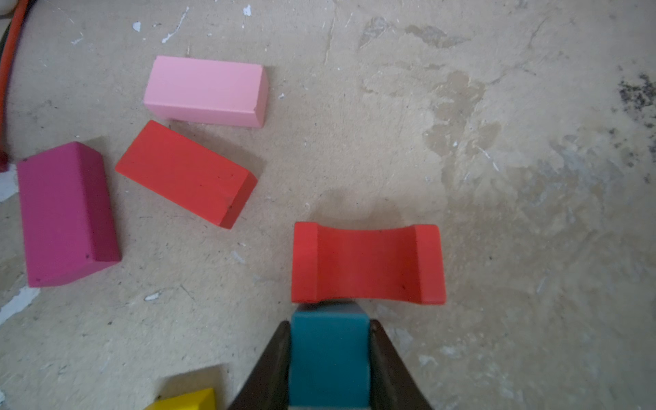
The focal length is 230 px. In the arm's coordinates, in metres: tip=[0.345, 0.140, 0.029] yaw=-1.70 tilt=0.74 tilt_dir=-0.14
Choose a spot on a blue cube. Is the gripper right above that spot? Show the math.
Blue cube: at (329, 359)
Where the gripper would land: (324, 335)
Offset right in the picture ≈ 0.002 m
Offset up in the picture ≈ -0.004 m
Picture right, in the arm's axes = (cos(yaw), sin(yaw)) = (cos(-1.70), sin(-1.70)) = (-0.129, -0.992)
Picture up, in the arm's axes = (-sin(yaw), cos(yaw)) = (0.992, -0.129)
Move = offset right * picture right + offset up * picture up = 0.002 * (-0.129, -0.992) + (-0.004) * (0.992, -0.129) = (-0.004, -0.001) m
New position = tip + move = (0.345, 0.140) + (-0.004, -0.001) = (0.341, 0.139) m
Distance to move = sqrt((-0.004)^2 + (-0.001)^2) = 0.004 m
Lined up (within 0.02 m)? 0.004 < 0.02, so yes
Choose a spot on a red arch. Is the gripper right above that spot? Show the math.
Red arch: at (367, 262)
Where the gripper would land: (324, 335)
Offset right in the picture ≈ 0.018 m
Offset up in the picture ≈ 0.027 m
Picture right, in the arm's axes = (cos(yaw), sin(yaw)) = (cos(-1.70), sin(-1.70)) = (-0.129, -0.992)
Picture up, in the arm's axes = (-sin(yaw), cos(yaw)) = (0.992, -0.129)
Move = offset right * picture right + offset up * picture up = 0.018 * (-0.129, -0.992) + 0.027 * (0.992, -0.129) = (0.024, -0.021) m
New position = tip + move = (0.345, 0.140) + (0.024, -0.021) = (0.369, 0.119) m
Distance to move = sqrt(0.024^2 + (-0.021)^2) = 0.032 m
Lined up (within 0.02 m)? 0.032 >= 0.02, so no
